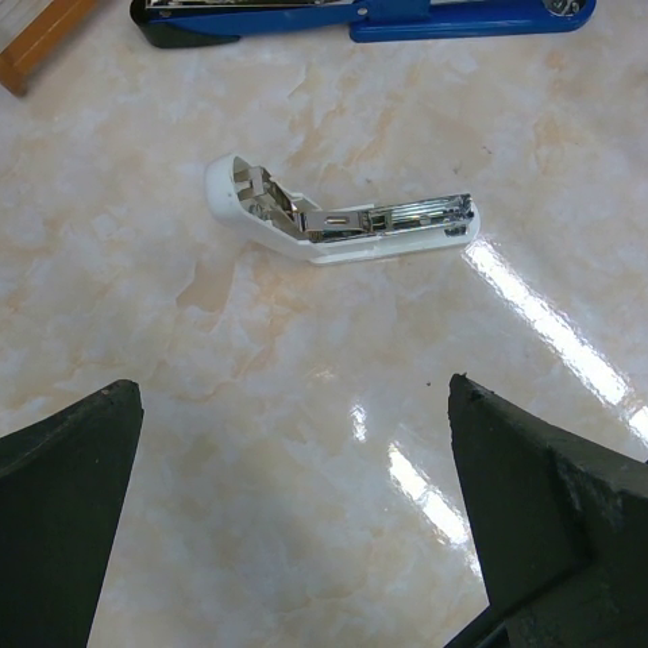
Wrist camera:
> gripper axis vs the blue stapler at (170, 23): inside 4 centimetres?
no
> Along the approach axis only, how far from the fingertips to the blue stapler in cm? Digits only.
27.2
